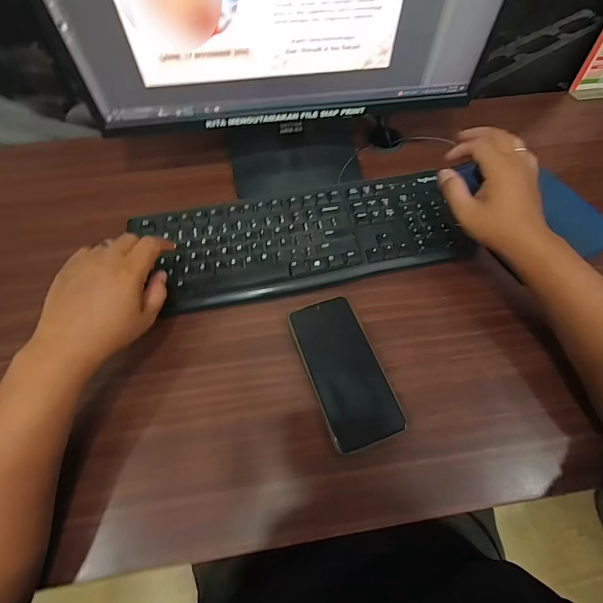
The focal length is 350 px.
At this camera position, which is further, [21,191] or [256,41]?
[21,191]

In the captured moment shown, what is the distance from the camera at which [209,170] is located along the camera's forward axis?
1.871 feet

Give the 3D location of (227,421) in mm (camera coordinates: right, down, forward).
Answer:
(-77, 124, 361)

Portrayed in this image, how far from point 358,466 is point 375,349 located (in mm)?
120

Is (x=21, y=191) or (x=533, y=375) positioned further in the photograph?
(x=21, y=191)

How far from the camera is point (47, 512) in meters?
0.292

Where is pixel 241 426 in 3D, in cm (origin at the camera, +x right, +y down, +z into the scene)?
(-6.1, 12.8, 35.8)

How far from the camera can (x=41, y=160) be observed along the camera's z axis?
1.819 feet

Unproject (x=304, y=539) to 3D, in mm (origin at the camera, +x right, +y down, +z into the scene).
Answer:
(2, 213, 313)

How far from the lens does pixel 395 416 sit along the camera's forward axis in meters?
0.353

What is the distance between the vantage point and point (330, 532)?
0.315m

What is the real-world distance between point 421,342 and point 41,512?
39.0cm

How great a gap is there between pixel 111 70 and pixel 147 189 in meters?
0.197

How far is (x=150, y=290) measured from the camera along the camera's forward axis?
1.166ft

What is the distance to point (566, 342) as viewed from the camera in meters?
0.371

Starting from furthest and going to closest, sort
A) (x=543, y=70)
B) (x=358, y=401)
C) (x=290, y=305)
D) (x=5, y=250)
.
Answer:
(x=543, y=70)
(x=5, y=250)
(x=290, y=305)
(x=358, y=401)

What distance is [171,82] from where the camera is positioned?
1.345ft

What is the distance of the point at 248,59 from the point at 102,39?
0.151 m

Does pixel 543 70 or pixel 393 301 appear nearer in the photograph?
pixel 393 301

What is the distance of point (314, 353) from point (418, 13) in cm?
39.7

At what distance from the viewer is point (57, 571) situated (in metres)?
0.304

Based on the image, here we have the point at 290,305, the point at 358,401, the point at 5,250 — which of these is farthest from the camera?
the point at 5,250

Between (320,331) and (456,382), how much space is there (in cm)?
15.7
